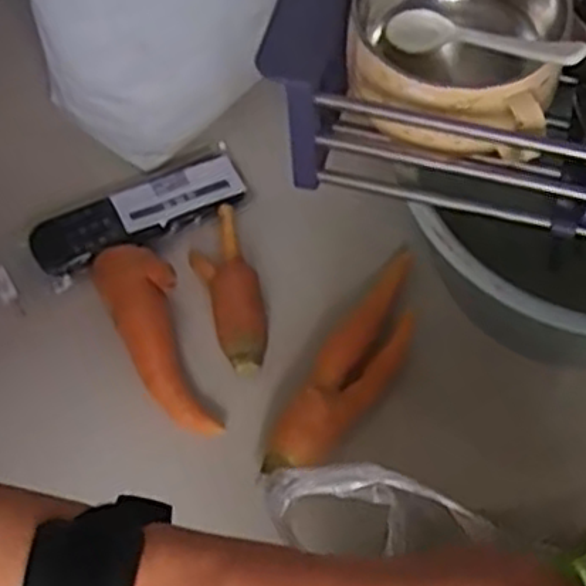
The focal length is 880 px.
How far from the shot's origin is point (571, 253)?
0.604 metres

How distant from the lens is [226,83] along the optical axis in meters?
0.631

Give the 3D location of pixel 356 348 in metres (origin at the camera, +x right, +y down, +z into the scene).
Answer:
(0.042, 0.037, 0.561)

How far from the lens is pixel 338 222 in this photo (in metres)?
0.649

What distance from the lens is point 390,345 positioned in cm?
56.2

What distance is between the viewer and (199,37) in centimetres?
58.9

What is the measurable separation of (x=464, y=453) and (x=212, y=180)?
269mm

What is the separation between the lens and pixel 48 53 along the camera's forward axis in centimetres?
57.9

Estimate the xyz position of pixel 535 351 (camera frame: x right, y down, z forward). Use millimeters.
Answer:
(165, 40, 585)

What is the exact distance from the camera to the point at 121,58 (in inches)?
22.99

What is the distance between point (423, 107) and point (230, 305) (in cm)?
19.9

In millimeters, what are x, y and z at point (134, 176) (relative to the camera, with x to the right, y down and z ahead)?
(-115, -83, 668)

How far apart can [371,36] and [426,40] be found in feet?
0.111

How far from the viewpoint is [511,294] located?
48.7 cm

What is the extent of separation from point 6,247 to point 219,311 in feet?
0.548

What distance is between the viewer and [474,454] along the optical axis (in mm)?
633

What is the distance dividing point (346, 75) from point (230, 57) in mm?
133
